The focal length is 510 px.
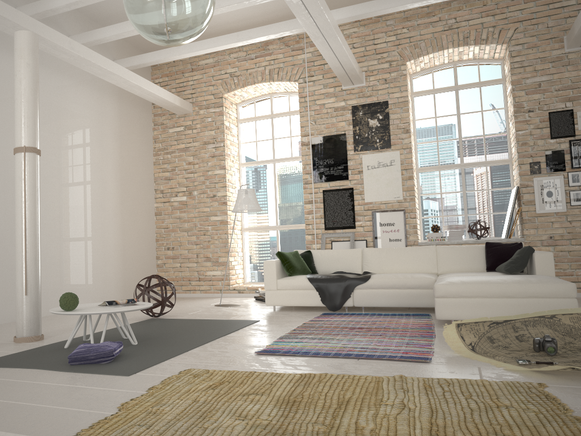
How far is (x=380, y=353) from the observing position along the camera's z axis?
3.87 meters

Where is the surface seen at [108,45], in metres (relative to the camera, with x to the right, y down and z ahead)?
(-3.17, -3.04, 8.55)

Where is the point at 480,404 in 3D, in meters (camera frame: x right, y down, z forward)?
(0.91, 0.90, 2.61)

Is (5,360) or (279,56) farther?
(279,56)

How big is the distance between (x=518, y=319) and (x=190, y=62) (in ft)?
24.8

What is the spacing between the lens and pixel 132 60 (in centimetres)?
851

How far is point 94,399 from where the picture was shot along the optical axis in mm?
2705

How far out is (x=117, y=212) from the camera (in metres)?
8.50

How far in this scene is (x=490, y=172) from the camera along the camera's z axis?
8.67m

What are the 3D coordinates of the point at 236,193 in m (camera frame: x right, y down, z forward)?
(-1.04, -0.48, 9.68)

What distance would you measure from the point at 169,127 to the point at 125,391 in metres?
7.47

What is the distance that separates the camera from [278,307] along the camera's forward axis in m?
7.16

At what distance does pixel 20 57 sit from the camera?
15.7 ft

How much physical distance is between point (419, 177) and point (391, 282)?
3.21m

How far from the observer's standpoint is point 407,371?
10.9ft

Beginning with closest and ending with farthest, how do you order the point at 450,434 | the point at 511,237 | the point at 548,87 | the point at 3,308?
the point at 450,434
the point at 3,308
the point at 548,87
the point at 511,237

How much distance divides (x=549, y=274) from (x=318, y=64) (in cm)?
497

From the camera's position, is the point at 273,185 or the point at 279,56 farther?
the point at 273,185

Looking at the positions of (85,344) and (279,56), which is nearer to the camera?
(85,344)

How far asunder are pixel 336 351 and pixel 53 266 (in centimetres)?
479

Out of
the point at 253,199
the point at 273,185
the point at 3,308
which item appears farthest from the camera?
the point at 273,185

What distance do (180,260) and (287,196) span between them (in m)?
2.36

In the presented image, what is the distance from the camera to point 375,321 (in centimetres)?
554
